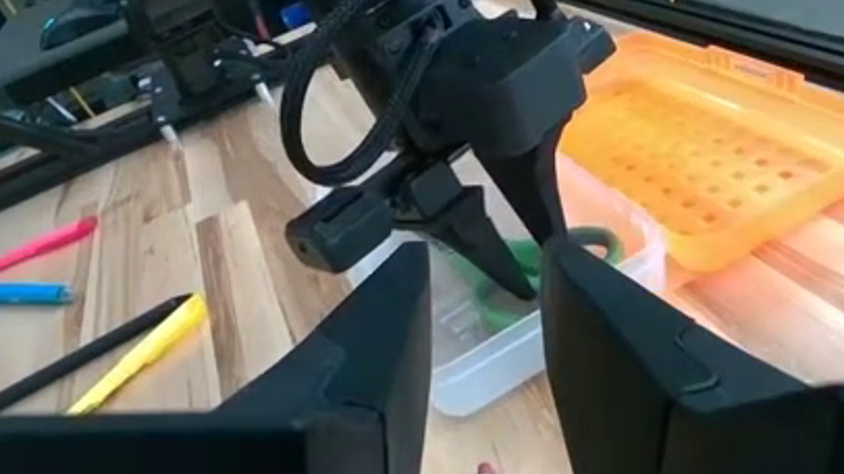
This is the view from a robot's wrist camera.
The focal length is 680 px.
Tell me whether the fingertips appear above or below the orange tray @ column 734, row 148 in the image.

below

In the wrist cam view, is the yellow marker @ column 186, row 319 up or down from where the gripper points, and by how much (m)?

down 0.190 m

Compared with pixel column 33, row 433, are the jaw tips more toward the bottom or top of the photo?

top

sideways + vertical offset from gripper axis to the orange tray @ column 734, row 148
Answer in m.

right 0.175 m, down 0.082 m

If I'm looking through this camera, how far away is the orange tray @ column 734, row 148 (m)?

0.392 m

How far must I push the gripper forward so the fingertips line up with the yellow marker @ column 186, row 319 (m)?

0.257 m

